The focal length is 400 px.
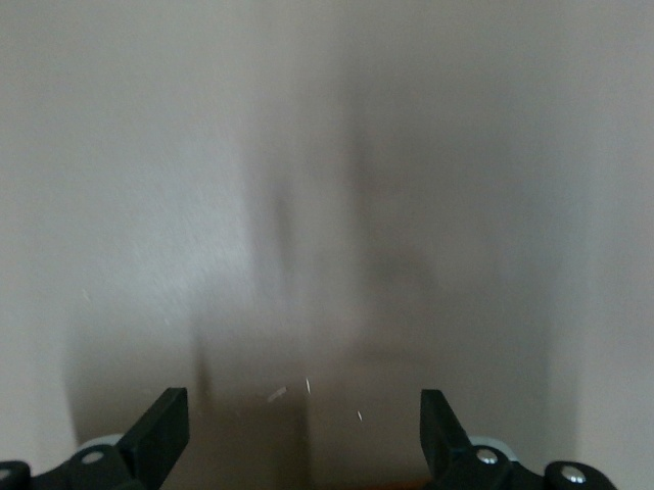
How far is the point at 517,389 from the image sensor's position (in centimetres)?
30.9

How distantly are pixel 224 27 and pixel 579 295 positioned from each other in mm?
317

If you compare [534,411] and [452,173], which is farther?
[534,411]

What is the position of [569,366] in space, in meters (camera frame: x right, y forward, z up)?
(0.189, 0.310, -0.093)

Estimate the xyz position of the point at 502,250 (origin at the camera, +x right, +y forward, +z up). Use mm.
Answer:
(126, 289, -1)

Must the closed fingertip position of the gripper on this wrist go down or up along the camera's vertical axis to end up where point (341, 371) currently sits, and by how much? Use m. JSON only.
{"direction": "down", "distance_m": 0.028}

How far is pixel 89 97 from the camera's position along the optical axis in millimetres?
251

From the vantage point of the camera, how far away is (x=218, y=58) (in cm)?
25.3

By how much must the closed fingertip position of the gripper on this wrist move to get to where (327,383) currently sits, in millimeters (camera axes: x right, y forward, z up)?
(8, 131, -38)

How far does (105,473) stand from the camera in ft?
0.327

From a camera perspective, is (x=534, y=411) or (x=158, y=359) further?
(x=534, y=411)

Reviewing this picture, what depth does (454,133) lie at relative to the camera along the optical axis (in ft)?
0.894

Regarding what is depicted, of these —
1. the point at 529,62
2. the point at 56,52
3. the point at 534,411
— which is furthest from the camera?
the point at 534,411

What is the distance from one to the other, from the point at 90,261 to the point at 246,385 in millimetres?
139

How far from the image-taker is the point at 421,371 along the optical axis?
0.300m

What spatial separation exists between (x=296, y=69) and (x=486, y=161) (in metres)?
0.145

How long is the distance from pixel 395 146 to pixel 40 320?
27.3 centimetres

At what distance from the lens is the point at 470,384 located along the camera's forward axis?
30.5 centimetres

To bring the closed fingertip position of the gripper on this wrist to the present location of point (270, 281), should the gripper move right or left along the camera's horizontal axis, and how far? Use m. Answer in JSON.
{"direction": "left", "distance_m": 0.032}

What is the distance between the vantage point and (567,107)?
0.907 feet

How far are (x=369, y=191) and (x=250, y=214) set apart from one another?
0.272 feet

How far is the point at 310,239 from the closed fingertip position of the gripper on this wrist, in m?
0.132

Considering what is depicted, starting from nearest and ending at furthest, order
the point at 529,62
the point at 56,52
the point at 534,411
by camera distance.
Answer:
1. the point at 56,52
2. the point at 529,62
3. the point at 534,411

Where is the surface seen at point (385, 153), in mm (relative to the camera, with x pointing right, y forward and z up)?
(38, 271, 66)

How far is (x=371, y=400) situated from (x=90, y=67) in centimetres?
29.9

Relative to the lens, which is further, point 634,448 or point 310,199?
point 634,448

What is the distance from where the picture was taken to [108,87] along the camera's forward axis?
0.251 meters
